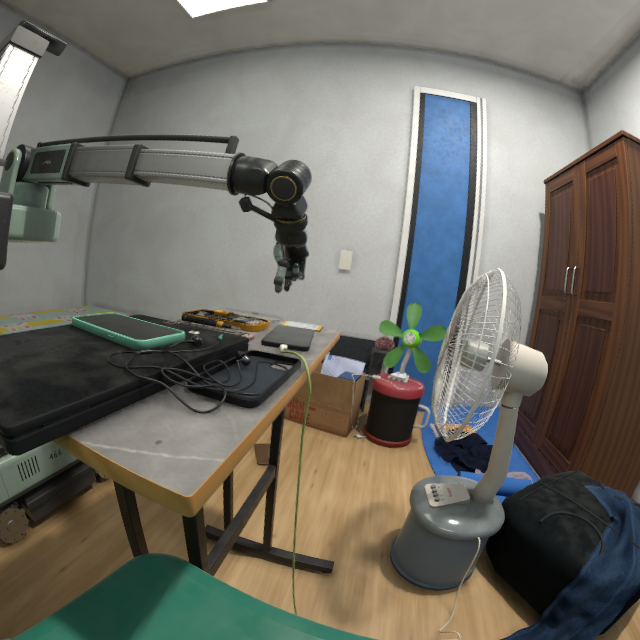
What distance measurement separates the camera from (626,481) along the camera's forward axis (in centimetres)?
80.1

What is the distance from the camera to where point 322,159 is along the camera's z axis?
1.832 meters

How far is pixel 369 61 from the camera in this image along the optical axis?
1.679 meters

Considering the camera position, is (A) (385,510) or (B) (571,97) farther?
(B) (571,97)

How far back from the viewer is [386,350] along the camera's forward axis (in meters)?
1.771

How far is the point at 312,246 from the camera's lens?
190.7cm

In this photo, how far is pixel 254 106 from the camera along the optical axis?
73.57 inches

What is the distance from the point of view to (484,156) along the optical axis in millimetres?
1600

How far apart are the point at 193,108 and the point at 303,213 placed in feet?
7.294

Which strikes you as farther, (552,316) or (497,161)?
(497,161)

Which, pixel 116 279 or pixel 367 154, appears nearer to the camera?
pixel 367 154

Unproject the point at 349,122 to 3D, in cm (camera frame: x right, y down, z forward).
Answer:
(19.0, -126.9, 176.9)

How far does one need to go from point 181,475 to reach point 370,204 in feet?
6.148

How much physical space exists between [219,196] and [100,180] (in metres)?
1.529

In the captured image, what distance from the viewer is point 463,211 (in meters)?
1.690

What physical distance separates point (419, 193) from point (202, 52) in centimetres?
210.9

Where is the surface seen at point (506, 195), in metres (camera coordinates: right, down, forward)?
(1.157, -0.773, 1.636)

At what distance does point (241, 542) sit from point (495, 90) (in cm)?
271.4

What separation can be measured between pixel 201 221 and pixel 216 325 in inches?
69.41

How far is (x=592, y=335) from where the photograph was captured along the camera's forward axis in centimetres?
95.3

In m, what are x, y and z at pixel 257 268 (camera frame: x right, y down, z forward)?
(-0.400, -0.329, 1.989)

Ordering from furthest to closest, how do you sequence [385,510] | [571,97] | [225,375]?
[571,97] → [385,510] → [225,375]

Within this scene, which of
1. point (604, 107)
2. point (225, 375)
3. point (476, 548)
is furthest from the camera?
point (604, 107)
